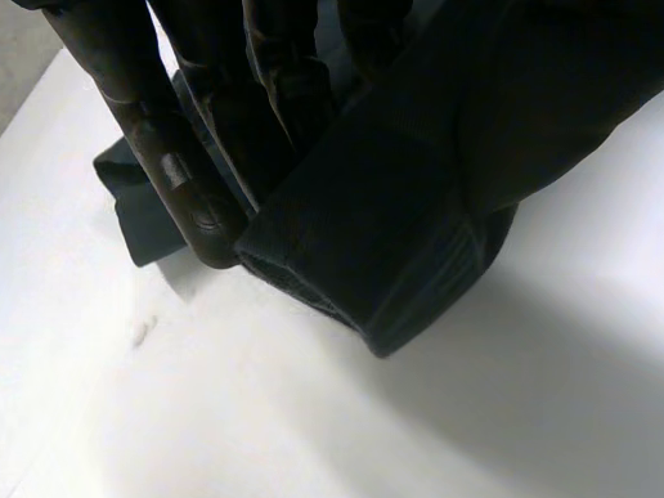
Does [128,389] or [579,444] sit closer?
[579,444]

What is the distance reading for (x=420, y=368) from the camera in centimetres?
22.6

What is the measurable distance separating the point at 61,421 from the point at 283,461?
0.712 feet

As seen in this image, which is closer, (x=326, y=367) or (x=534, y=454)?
(x=534, y=454)

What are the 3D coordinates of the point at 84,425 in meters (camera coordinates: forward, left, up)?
(0.357, 0.173, -0.124)

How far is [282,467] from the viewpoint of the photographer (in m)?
0.248

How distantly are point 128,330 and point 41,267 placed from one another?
18.8 centimetres

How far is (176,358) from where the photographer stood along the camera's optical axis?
0.327 metres

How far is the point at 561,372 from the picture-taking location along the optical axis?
0.190m

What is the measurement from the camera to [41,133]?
656mm

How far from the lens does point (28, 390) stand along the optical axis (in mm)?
420

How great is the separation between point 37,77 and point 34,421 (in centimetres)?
56.1

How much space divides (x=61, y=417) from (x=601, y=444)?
1.194 ft

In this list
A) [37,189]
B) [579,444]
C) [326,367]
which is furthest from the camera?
[37,189]

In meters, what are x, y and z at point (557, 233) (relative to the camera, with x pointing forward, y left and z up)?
(0.213, -0.097, 0.007)

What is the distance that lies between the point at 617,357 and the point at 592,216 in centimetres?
6.0

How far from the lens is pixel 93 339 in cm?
39.4

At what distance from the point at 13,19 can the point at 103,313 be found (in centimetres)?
54.7

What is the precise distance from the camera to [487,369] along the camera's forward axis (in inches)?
8.19

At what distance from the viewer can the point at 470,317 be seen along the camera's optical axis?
0.221 meters

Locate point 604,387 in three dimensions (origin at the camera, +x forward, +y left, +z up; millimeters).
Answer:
(180, -100, -51)

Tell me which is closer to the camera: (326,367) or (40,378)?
(326,367)

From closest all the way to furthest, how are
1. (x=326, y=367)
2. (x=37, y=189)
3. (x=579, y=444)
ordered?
(x=579, y=444) → (x=326, y=367) → (x=37, y=189)
